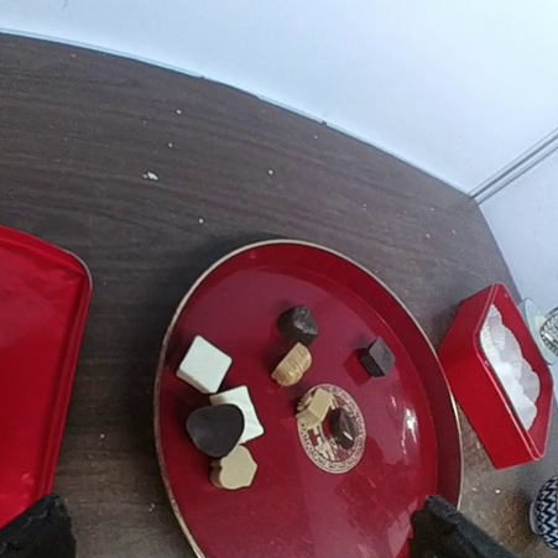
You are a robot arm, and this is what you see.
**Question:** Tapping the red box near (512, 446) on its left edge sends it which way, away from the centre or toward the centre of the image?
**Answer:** Away from the centre.

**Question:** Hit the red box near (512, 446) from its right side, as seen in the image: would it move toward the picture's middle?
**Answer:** Yes.

